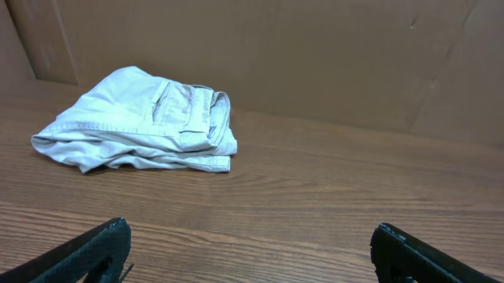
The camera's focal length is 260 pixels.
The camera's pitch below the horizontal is 30°.
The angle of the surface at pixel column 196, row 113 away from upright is 70°.
